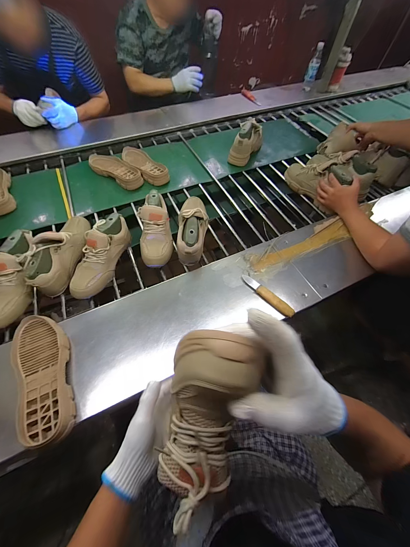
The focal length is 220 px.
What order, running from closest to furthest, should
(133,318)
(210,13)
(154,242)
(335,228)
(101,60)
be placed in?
(133,318) → (154,242) → (335,228) → (210,13) → (101,60)

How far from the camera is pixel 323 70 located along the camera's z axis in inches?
50.57

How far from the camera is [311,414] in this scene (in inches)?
8.81

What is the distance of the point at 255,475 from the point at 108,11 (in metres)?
2.910

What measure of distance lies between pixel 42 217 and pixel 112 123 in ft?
2.716

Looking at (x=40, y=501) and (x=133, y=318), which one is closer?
(x=133, y=318)

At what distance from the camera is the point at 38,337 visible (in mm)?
521

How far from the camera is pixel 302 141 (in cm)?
114.7

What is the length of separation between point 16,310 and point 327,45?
1.862 meters

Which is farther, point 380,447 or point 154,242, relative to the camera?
point 154,242

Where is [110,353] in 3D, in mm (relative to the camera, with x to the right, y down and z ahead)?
(-218, 184, 514)

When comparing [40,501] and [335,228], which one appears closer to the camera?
[335,228]

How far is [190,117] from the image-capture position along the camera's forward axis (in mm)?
1349

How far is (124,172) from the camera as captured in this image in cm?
88.9

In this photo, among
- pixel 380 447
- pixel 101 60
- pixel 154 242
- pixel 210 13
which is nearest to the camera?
pixel 380 447

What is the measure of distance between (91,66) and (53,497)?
1.881 m

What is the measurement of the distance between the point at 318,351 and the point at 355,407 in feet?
3.584

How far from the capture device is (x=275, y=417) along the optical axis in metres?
0.213

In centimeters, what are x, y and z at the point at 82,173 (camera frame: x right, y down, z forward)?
(-50.7, -41.3, 91.8)

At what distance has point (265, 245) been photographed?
699mm

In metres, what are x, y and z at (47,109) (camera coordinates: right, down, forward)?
(-0.692, -0.721, 0.979)

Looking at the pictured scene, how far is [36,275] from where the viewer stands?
55.8cm

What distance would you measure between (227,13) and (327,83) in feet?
4.552
